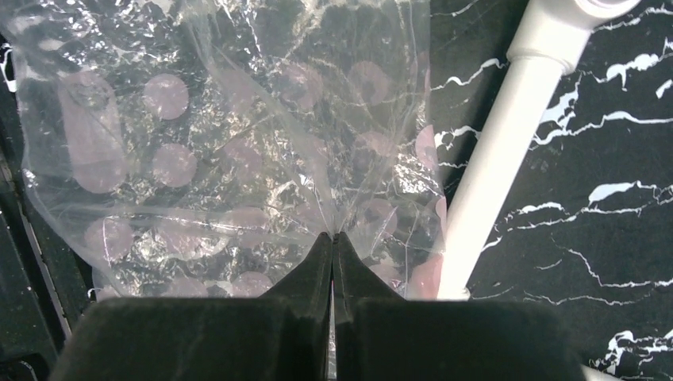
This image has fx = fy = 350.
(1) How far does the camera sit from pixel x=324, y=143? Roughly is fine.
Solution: 205 mm
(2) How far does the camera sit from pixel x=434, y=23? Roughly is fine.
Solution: 195 mm
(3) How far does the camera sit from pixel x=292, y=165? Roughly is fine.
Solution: 208 mm
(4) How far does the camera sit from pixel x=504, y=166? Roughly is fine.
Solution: 181 mm
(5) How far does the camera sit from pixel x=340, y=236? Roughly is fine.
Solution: 135 mm
